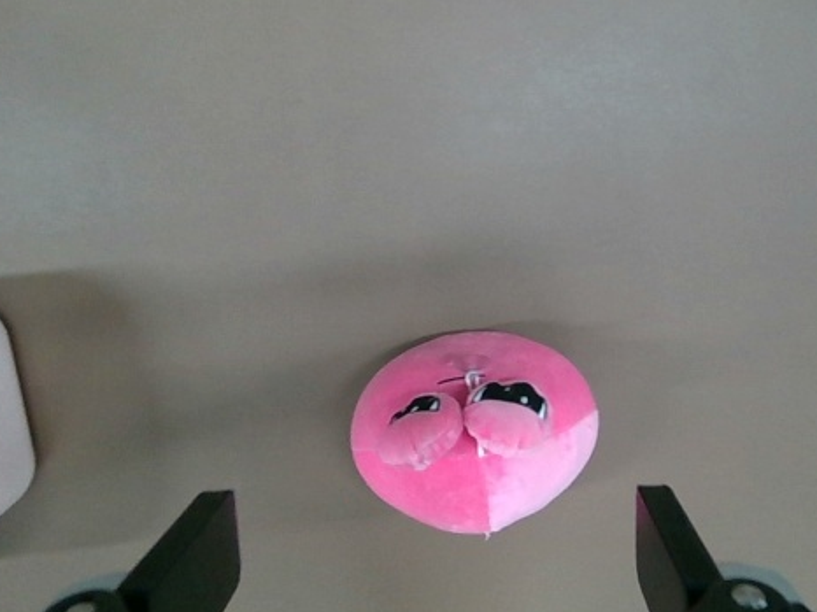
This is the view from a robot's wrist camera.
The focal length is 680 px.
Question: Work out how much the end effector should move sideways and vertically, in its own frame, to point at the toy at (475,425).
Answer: 0.3 inches right; 3.1 inches down.

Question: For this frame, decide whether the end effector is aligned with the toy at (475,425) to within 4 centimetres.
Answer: no

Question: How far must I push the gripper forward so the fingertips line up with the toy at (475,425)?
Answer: Roughly 10.1 inches.

